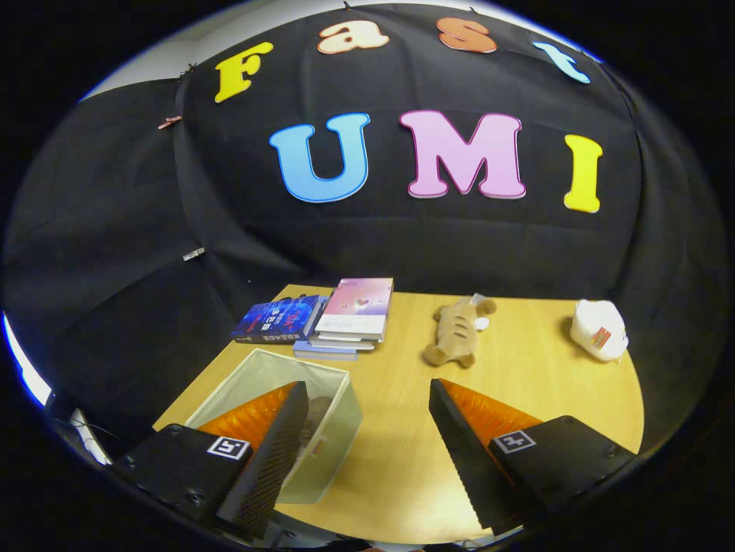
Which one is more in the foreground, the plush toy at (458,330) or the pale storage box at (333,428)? Comparing the plush toy at (458,330) with the pale storage box at (333,428), the nearer to the camera is the pale storage box.
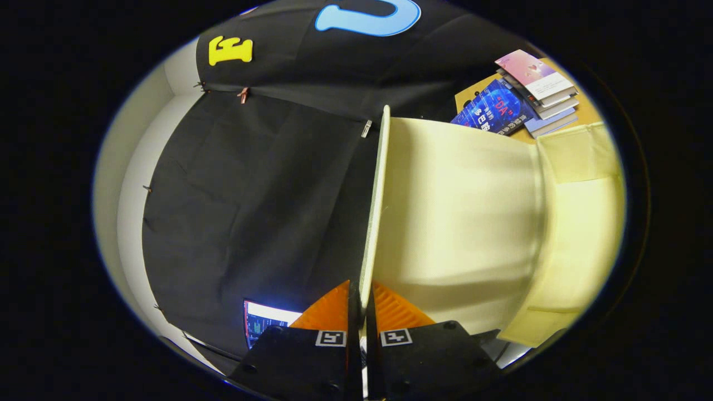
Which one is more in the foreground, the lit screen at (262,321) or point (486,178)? Comparing the lit screen at (262,321) with point (486,178), the nearer to the camera is point (486,178).
